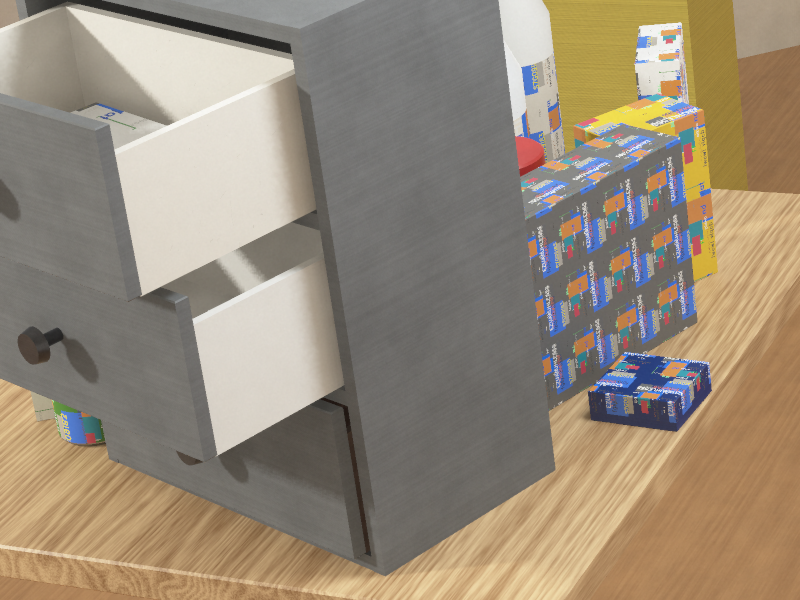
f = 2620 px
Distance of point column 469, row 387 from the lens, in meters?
1.94 m

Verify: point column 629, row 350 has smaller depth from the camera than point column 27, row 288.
No

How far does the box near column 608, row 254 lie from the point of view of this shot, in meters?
2.13 m

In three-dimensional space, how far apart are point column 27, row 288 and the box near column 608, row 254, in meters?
0.50 m

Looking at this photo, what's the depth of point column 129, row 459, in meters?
2.10 m

